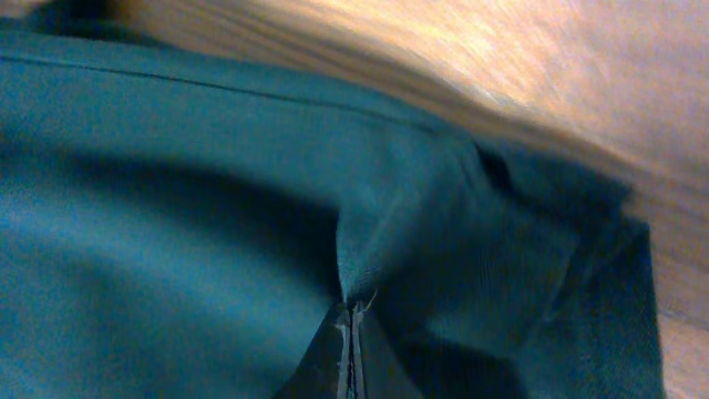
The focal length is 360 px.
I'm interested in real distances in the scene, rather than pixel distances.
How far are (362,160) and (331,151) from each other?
0.62 inches

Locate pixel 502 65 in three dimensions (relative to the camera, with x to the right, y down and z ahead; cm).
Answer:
(5.8, -5.0, 13.6)

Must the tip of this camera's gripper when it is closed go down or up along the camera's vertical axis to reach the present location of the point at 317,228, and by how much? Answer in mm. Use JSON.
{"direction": "up", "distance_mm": 21}

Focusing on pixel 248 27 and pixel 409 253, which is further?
pixel 248 27

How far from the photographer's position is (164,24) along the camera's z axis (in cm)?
22.2

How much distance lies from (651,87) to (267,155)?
0.495 feet

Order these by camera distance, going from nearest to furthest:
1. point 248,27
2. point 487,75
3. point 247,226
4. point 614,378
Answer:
point 614,378 < point 487,75 < point 247,226 < point 248,27

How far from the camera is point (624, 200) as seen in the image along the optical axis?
0.387 ft

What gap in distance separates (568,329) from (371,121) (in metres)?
0.108

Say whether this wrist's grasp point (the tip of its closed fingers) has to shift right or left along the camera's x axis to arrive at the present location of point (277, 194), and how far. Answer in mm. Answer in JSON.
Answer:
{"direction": "left", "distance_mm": 35}

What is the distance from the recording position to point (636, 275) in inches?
4.55

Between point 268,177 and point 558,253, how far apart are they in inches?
4.93

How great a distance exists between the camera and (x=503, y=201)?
0.133 metres

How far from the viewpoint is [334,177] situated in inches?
6.36

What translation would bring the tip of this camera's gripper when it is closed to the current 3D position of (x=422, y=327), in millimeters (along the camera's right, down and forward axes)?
(28, 15, 44)

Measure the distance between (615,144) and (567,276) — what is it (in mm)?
47

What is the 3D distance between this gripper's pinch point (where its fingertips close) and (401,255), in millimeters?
53

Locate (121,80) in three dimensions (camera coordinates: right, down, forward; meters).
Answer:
(-0.132, -0.067, 0.204)

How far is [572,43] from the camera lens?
127mm

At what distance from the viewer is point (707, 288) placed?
108mm

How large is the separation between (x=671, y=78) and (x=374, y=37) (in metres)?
0.108

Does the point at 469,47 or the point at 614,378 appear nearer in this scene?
the point at 614,378

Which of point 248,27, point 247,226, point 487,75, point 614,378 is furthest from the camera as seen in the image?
point 248,27

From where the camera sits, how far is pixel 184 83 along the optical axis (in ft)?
0.630

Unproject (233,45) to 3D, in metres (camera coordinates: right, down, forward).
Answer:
(-0.065, -0.083, 0.197)

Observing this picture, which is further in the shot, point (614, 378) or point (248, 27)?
point (248, 27)

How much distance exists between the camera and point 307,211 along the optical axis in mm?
166
